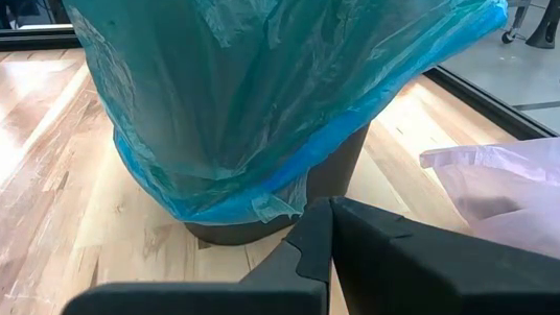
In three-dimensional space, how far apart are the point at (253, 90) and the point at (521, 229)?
186 millimeters
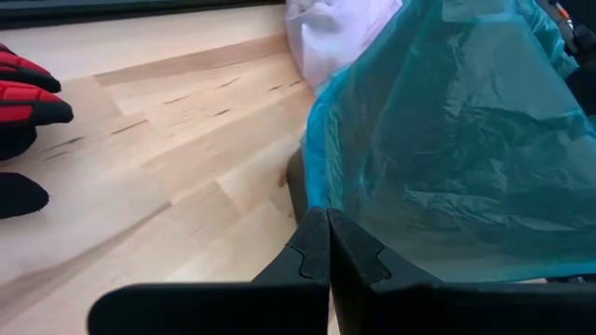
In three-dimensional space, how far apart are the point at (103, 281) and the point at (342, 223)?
195 millimeters
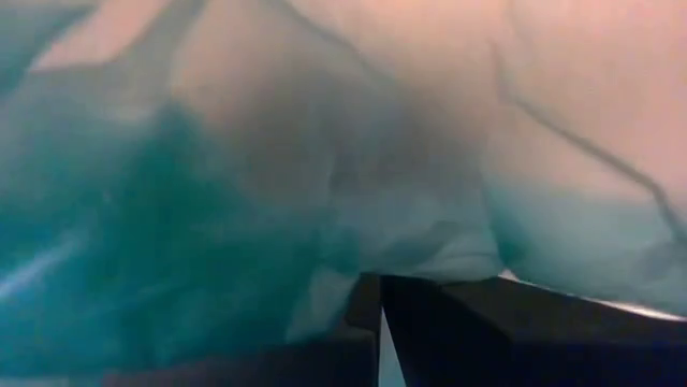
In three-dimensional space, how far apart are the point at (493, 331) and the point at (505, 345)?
3 millimeters
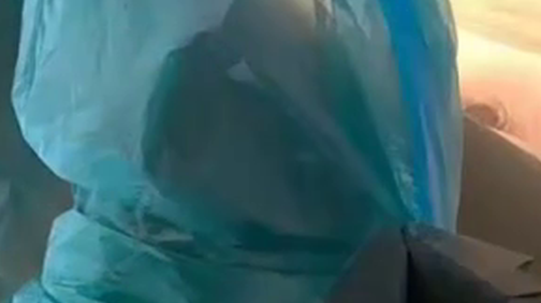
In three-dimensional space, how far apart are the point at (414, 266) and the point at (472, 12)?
284 millimeters
